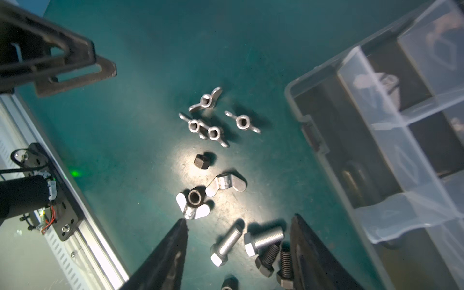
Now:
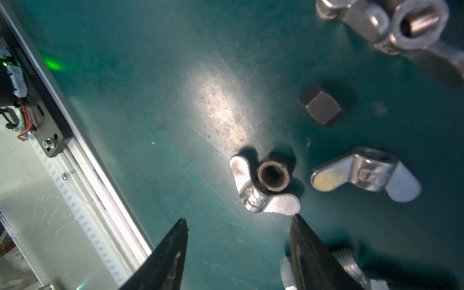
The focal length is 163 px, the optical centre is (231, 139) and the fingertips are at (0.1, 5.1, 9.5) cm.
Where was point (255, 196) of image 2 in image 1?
[189, 210]
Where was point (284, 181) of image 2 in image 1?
[199, 198]
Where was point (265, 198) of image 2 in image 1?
[193, 210]
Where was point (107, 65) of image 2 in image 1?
[112, 166]
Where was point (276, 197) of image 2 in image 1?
[198, 207]
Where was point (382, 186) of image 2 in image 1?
[229, 185]
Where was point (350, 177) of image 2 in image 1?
[217, 186]
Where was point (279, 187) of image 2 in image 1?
[198, 202]
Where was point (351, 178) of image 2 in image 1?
[217, 186]
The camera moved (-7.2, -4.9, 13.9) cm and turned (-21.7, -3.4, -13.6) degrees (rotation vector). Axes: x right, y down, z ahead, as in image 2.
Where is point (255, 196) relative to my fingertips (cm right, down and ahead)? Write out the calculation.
Same point in image 1: (189, 210)
Lens distortion: small
Corrected for the turn = (189, 210) rotated by (21.7, 3.4, 13.6) degrees = (195, 135)
Disparity in y = 135 − 196 = -61 px
Pixels from centre = 135 − 139 = -4 px
Depth = (focal length × move down − pixels from centre × move ahead) ÷ disparity = (163 × (-4.9) − (-4) × 13.9) ÷ (-61) = (-798.7 − (-55.6)) ÷ (-61) = -743.1 ÷ (-61) = 12.2 cm
Right of the camera ≈ 1.9 cm
Down from the camera ≈ 4.0 cm
Offset = (right, down, depth) − fingertips = (1.9, 4.0, 12.2) − (0.1, 5.1, 9.5) = (1.8, -1.1, 2.7) cm
Would closing now pinch that exact spot? no
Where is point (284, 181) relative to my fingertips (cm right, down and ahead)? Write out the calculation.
Same point in image 1: (199, 198)
Lens distortion: small
Corrected for the turn = (199, 198) rotated by (21.7, 3.4, 13.6) degrees = (205, 127)
Disparity in x = 205 − 284 = -79 px
Pixels from centre = 205 − 231 = -26 px
Depth = (focal length × move right − pixels from centre × move ahead) ÷ disparity = (163 × (-7.2) − (-26) × 13.9) ÷ (-79) = (-1173.6 − (-361.4)) ÷ (-79) = -812.2 ÷ (-79) = 10.3 cm
Right of the camera ≈ 3.4 cm
Down from the camera ≈ 2.5 cm
Offset = (right, down, depth) − fingertips = (3.4, 2.5, 10.3) − (0.1, 5.1, 9.5) = (3.3, -2.6, 0.8) cm
Would closing now pinch that exact spot? no
